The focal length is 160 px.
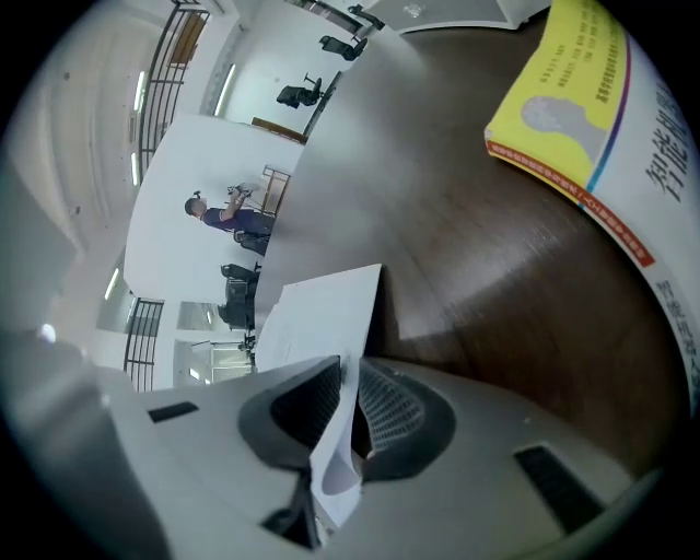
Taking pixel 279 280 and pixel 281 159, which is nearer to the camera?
pixel 279 280

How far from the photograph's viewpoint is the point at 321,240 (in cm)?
20.3

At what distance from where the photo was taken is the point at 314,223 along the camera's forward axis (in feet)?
0.745

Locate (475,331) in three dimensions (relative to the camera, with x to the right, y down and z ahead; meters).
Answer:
(0.057, 0.025, 0.063)

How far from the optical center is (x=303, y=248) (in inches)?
9.93

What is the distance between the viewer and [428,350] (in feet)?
0.264

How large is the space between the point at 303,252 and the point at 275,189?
233.5 cm

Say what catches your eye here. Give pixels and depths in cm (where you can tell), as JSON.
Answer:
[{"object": "lifted page", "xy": [323, 311], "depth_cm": 16.5}, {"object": "booklet", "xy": [591, 98]}]

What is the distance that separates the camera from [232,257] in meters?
2.681

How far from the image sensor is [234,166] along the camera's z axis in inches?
65.83

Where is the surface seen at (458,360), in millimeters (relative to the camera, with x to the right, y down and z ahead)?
(55, 42, 71)

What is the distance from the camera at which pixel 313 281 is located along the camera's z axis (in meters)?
0.204

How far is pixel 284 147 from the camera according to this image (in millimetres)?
1752

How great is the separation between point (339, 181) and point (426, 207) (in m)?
0.132

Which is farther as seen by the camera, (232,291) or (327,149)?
(232,291)

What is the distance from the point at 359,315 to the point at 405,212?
0.080 metres

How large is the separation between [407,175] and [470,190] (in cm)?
4.8

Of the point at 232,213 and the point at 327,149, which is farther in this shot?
the point at 232,213
